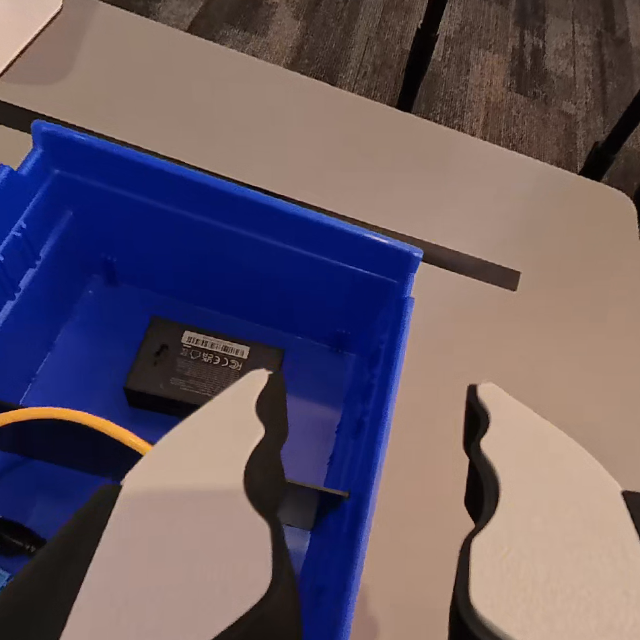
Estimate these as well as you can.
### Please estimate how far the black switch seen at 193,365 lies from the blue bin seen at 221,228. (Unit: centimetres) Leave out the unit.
8.0

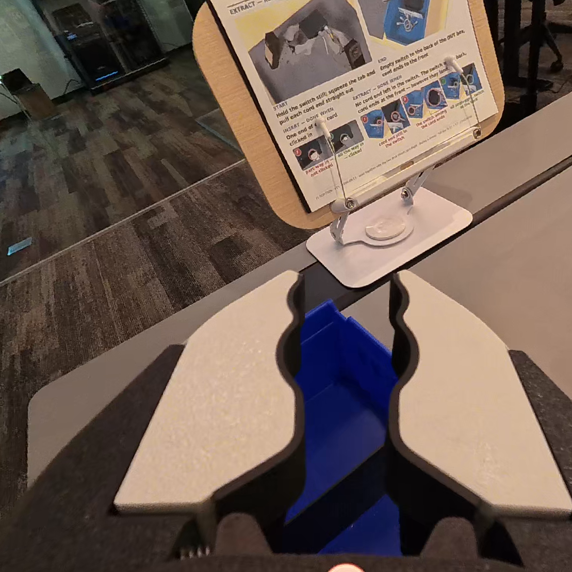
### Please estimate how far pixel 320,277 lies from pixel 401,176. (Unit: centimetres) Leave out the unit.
19.8

